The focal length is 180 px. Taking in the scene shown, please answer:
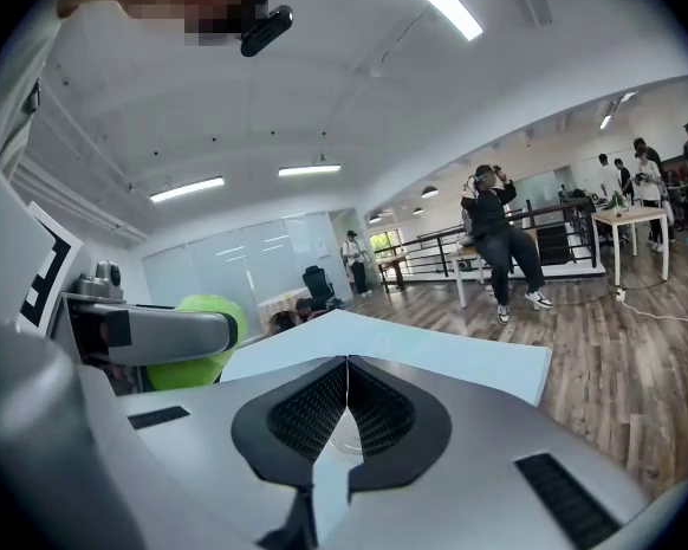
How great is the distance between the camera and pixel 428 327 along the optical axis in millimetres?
1842

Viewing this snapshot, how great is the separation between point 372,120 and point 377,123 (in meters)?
0.17

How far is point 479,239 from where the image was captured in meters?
1.51

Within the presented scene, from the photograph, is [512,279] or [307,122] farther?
[307,122]

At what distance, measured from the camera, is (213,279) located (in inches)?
116.48

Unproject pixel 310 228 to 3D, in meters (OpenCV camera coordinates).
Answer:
(-0.728, -0.984, 3.743)

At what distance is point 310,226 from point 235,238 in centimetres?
152.6

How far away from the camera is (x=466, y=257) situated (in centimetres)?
178.8

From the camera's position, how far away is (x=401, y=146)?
2.74 m

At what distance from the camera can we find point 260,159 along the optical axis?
2862mm

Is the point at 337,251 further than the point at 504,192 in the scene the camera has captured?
Yes

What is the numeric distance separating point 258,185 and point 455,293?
4150 mm

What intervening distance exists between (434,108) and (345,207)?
2705mm

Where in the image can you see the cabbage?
(187, 373)

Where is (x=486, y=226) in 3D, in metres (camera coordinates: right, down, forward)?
(1.379, -0.461, 1.412)

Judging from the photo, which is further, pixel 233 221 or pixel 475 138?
pixel 233 221

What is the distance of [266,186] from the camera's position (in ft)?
10.98

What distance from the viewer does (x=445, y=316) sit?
1922 millimetres
